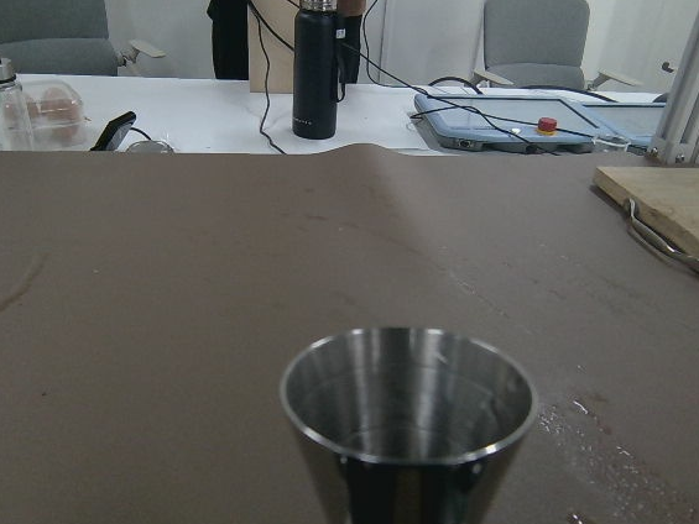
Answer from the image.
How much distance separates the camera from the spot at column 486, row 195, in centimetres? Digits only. 51.2
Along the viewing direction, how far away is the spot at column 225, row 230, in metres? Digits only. 0.424
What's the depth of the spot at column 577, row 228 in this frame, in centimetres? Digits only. 46.9
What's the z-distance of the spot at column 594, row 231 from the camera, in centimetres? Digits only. 46.7
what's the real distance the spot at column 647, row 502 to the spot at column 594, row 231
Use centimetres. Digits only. 26.4
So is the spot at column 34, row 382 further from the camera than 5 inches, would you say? Yes.
